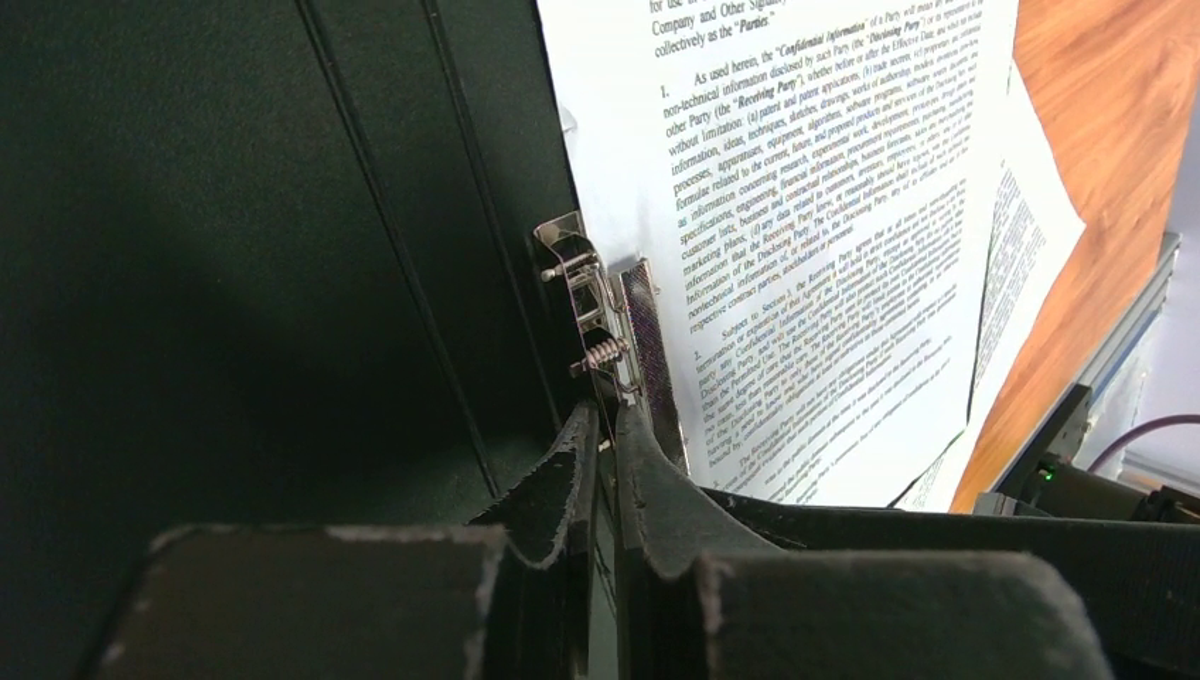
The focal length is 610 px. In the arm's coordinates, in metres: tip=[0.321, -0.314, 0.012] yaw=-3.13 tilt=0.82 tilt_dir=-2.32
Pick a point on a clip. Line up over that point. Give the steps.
Clip: at (602, 306)
Going straight down, the gripper lands at: (586, 406)
Gap right in the image ≈ 0.001 m
Gap up in the image ≈ 0.027 m
Image right, in the arm's axes = (cos(yaw), sin(yaw)) = (cos(-3.13), sin(-3.13)) = (-1.000, -0.012)
Image up, in the arm's axes = (-sin(yaw), cos(yaw)) = (0.012, -1.000)
Move = gap right * image right + gap up * image up = 0.001 * (-1.000, -0.012) + 0.027 * (0.012, -1.000) = (-0.001, -0.027) m
Target = tip + move = (0.321, -0.314) + (-0.001, -0.027) = (0.320, -0.341) m
Length of the move = sqrt((-0.001)^2 + (-0.027)^2) = 0.027 m
Lined up to begin with (within 0.02 m)? 0.027 >= 0.02, so no
